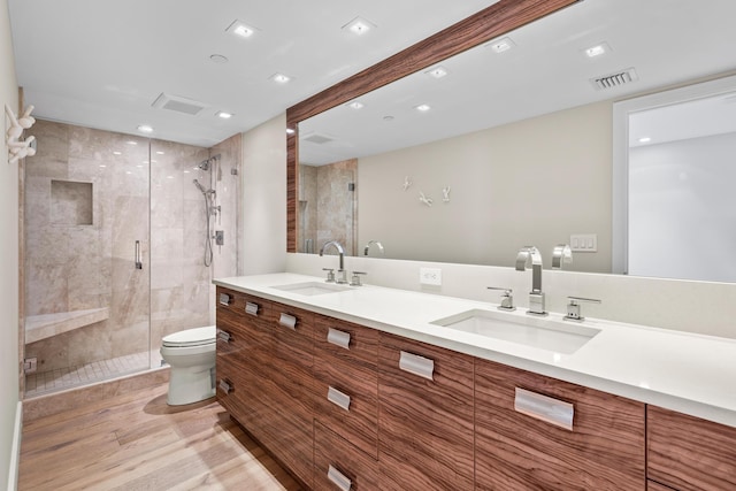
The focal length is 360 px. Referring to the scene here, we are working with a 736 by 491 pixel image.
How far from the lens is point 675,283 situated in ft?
3.85

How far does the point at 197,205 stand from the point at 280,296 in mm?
2653

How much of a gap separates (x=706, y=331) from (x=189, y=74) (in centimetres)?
282

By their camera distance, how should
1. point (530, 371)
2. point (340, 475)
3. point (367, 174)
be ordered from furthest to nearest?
point (367, 174)
point (340, 475)
point (530, 371)

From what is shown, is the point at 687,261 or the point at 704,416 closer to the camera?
the point at 704,416

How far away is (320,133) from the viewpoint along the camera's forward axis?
2619 mm

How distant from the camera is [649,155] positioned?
1.23m

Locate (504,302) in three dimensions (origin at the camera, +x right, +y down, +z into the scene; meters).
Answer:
(0.56, 0.24, 1.47)

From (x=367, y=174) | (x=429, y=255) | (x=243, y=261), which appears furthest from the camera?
(x=243, y=261)

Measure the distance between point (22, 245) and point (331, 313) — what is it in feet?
8.25

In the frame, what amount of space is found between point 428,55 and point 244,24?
36.4 inches

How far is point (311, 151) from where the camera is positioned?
8.88 feet

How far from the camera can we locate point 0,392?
1350 millimetres

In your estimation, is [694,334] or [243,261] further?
[243,261]

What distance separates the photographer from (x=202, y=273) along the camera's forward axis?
13.0 feet

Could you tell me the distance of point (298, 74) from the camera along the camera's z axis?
227cm

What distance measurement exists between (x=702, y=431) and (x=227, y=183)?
3.82 m

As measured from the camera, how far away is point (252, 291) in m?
2.01

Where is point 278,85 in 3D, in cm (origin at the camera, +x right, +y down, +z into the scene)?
(-61, -109, 244)

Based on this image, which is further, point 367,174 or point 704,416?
point 367,174

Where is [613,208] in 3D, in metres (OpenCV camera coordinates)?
(0.89, -0.13, 1.30)

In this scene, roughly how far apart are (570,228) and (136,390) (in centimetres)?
337

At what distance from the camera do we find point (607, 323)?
125 centimetres
